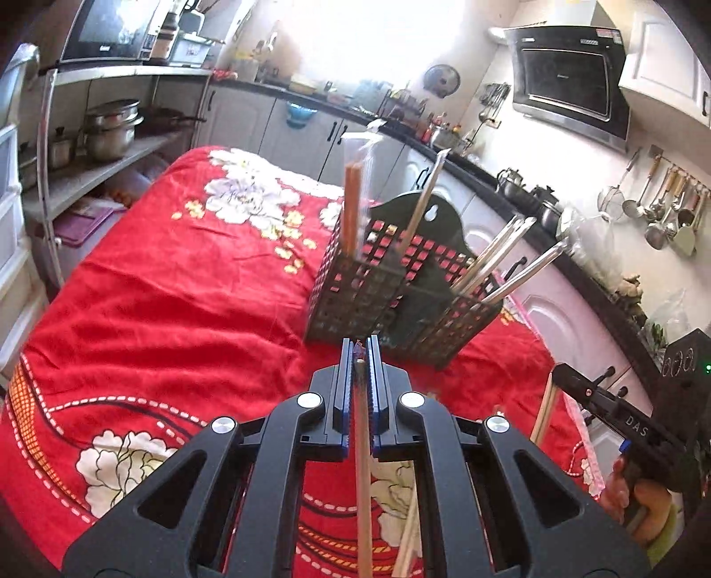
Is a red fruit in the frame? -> no
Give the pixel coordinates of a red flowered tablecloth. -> <177, 293>
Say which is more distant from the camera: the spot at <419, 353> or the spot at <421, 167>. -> spot at <421, 167>
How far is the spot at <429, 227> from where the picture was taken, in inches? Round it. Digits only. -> 11
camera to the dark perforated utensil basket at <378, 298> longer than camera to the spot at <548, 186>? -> no
